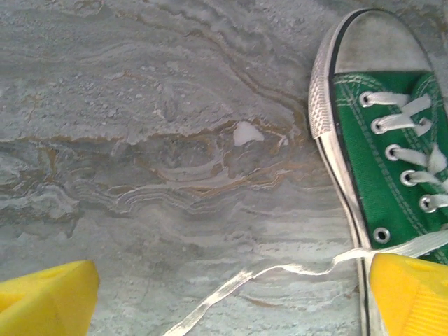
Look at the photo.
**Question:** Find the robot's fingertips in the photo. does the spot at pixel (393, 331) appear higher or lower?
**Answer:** lower

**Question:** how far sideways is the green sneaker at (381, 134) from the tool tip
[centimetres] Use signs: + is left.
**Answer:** -9.0

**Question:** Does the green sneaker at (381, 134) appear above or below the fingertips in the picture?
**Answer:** above

